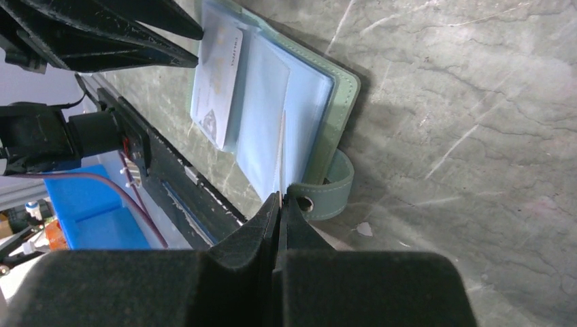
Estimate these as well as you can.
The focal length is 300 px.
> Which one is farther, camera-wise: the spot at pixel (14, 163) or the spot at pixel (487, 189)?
The spot at pixel (14, 163)
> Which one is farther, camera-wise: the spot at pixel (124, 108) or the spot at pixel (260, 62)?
The spot at pixel (124, 108)
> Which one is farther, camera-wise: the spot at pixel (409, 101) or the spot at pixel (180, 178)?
The spot at pixel (180, 178)
